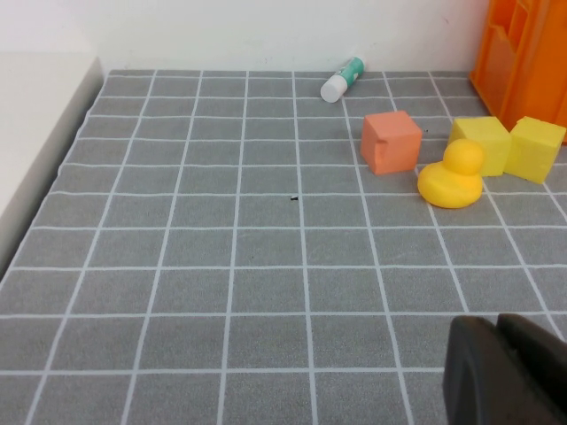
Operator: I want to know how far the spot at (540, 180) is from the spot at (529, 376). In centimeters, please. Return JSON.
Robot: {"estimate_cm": 39.5}
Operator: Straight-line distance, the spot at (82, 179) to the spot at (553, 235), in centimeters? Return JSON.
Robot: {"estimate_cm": 36.7}
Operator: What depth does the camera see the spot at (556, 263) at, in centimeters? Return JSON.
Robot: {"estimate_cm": 37.2}
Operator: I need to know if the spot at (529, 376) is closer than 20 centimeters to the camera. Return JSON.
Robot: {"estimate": true}
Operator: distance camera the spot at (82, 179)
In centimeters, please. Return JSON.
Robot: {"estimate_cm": 44.2}
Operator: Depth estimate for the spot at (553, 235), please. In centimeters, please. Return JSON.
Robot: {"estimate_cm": 39.3}
